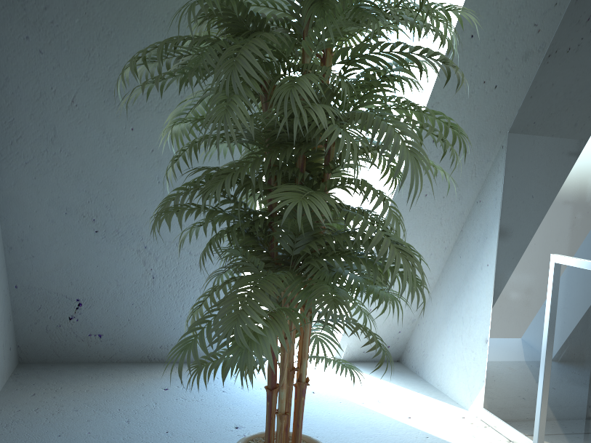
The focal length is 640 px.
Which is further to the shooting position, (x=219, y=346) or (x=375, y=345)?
(x=375, y=345)

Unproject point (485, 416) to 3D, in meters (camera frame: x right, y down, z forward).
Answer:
(0.90, 0.92, 3.00)

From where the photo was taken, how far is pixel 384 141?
4.88ft

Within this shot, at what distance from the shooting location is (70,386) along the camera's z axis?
317 cm

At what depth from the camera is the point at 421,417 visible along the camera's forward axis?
3023mm

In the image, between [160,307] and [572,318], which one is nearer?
[572,318]

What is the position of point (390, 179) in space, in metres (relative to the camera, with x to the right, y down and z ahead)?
(0.31, -0.14, 2.11)

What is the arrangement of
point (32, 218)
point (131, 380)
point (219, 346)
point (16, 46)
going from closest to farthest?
1. point (219, 346)
2. point (16, 46)
3. point (32, 218)
4. point (131, 380)

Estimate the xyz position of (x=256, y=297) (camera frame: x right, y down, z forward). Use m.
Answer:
(-0.09, 0.18, 1.51)

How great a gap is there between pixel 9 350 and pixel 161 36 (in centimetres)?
180

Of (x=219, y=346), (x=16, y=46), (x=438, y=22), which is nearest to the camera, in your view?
(x=219, y=346)

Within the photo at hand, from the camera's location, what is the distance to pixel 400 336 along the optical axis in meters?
3.86

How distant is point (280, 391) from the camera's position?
1862mm

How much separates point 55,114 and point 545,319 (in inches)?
81.2

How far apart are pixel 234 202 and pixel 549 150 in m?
1.49

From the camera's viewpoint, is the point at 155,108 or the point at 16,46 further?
the point at 155,108

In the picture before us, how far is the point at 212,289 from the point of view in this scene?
6.63 feet

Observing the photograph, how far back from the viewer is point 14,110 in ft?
8.37

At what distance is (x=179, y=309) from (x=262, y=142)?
6.01 feet

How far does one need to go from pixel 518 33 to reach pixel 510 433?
1707 mm

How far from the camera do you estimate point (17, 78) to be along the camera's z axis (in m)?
2.46

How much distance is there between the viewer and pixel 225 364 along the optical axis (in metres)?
1.85

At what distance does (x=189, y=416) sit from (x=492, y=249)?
1598 mm
